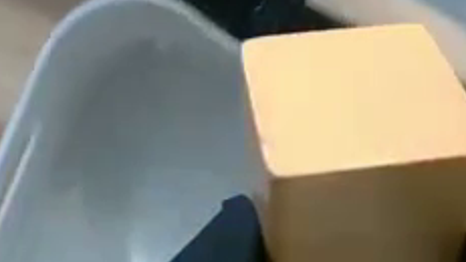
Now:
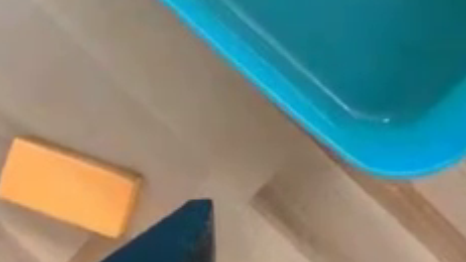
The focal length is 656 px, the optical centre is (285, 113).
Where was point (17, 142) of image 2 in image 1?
out of view
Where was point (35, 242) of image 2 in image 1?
out of view
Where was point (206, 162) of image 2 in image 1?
out of view
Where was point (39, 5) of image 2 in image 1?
out of view
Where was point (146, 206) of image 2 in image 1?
out of view
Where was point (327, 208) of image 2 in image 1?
out of view
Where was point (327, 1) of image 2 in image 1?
out of view
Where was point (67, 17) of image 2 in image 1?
out of view
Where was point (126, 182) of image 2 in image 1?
out of view
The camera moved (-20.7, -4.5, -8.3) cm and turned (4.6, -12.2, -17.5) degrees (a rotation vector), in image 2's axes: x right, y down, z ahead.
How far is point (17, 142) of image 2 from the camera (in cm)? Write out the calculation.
Same point in image 1: out of view, so can't triangulate
Estimated depth ≈ 30.6 cm
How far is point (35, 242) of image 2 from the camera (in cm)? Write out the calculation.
Same point in image 1: out of view, so can't triangulate
Estimated depth ≈ 32.2 cm
